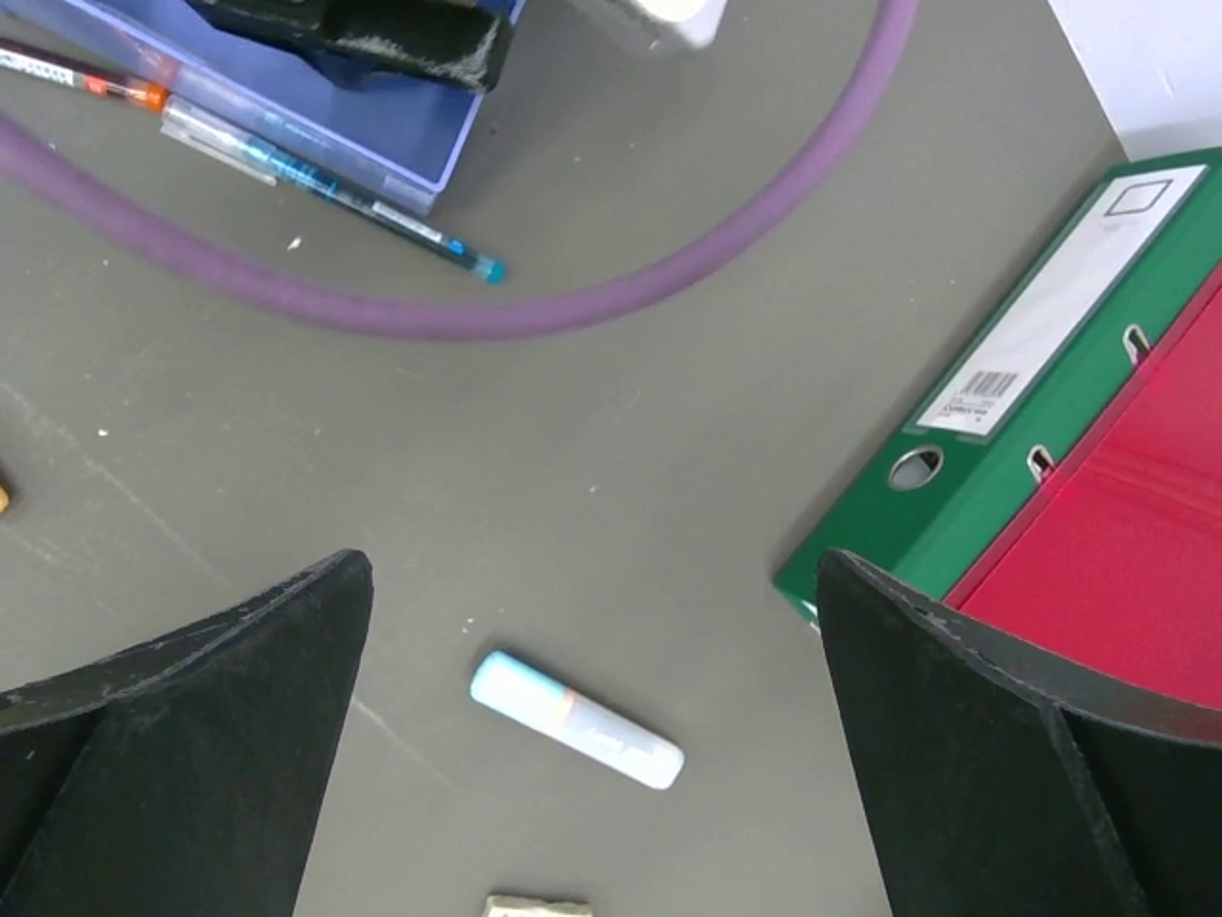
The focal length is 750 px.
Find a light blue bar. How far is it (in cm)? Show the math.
Pixel: (573, 721)
Edges: (565, 744), (588, 698)
Apparent size = sqrt((588 - 565)**2 + (744 - 698)**2) = 51 px
True size ~ 2.4 cm
Depth = focal length * true size / apparent size = 750 * 2.4 / 51 = 35.3 cm
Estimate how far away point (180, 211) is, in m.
0.294
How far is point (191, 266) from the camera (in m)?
0.298
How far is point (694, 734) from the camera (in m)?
0.391
